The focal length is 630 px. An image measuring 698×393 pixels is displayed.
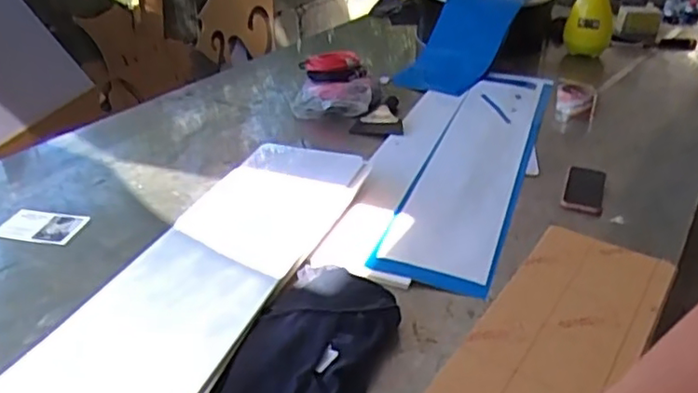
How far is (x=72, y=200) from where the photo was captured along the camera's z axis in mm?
1240

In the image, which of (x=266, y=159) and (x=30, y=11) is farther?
(x=30, y=11)

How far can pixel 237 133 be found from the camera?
149.6 cm

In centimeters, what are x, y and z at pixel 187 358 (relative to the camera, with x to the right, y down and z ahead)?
(-19.0, 19.1, 76.7)

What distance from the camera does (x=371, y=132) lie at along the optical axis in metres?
1.485

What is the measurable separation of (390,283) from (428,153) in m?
0.441

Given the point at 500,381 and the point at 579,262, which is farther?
the point at 579,262

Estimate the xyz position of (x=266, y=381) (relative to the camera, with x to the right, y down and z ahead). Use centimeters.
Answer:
(-9.4, 21.4, 74.7)

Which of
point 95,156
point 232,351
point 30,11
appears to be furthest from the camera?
point 30,11

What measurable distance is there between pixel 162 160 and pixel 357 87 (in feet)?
1.599

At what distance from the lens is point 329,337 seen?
80.5 cm

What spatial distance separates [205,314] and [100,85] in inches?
83.38

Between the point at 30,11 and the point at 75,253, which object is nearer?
the point at 75,253

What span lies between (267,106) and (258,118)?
43 millimetres

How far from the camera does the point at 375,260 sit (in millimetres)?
1015

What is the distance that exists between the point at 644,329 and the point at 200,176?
0.882 m

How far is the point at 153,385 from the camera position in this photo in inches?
29.80

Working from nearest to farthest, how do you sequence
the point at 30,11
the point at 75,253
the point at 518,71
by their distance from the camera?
the point at 75,253
the point at 518,71
the point at 30,11

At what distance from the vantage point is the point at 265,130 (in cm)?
150.5

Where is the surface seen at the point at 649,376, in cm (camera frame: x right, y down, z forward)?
(21.5, 12.9, 44.2)

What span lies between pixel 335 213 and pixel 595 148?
1.980 ft

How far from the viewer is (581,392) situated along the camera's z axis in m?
0.752

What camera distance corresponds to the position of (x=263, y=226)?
1104 millimetres
